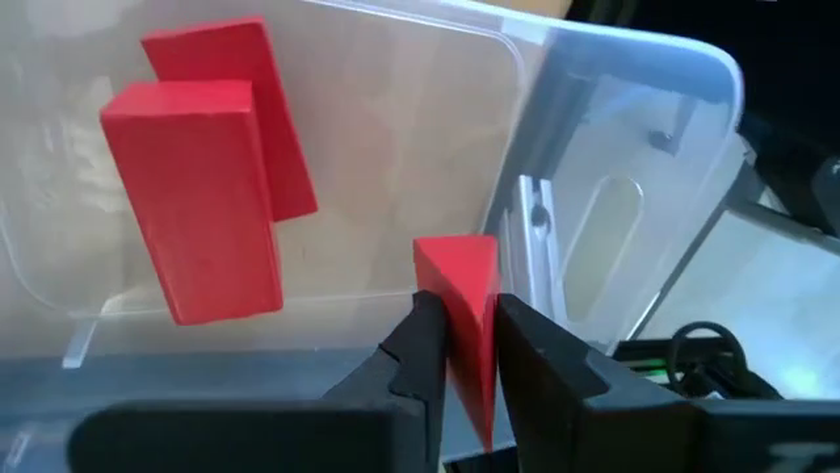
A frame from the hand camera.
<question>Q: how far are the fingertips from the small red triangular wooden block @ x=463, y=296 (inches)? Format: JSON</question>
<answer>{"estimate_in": 0.9}</answer>
